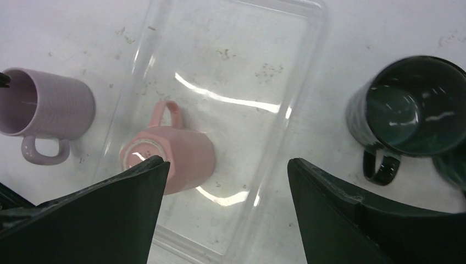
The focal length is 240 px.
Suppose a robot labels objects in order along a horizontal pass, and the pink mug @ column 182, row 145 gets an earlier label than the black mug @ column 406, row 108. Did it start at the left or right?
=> left
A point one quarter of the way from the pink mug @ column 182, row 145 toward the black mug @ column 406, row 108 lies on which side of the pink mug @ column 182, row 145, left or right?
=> right
